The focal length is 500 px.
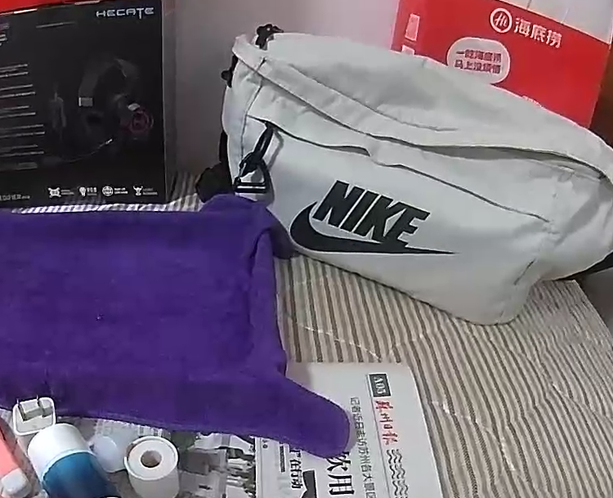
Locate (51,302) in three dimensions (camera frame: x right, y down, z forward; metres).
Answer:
(-0.211, 0.037, 0.378)

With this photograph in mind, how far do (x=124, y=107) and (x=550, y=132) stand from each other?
1.303 ft

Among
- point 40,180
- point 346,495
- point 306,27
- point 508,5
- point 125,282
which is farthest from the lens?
point 306,27

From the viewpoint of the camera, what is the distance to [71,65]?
1.460 feet

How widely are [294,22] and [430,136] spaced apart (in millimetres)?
236

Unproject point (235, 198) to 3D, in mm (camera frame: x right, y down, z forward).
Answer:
(-65, -49, 471)

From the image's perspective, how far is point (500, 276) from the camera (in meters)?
0.401

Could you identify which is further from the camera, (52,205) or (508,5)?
(52,205)

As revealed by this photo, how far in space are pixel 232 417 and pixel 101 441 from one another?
0.281 ft

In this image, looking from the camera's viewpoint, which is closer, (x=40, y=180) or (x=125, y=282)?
(x=125, y=282)

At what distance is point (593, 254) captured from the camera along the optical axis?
0.415 meters

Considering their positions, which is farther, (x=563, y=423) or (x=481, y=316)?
(x=481, y=316)

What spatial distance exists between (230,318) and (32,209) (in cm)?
30.7

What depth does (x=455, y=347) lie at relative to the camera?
0.402 meters

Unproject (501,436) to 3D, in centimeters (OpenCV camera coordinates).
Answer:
(14.6, 12.6, 32.8)

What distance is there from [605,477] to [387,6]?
521 mm

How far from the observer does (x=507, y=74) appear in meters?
0.493

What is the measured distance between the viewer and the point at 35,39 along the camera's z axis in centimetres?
42.1

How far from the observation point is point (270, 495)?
0.866 ft

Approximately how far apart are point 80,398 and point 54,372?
0.024 metres

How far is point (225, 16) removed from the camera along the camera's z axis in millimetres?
527

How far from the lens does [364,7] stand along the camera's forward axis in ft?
1.777

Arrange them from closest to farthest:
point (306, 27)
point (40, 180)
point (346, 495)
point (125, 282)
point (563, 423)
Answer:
point (346, 495) → point (563, 423) → point (125, 282) → point (40, 180) → point (306, 27)
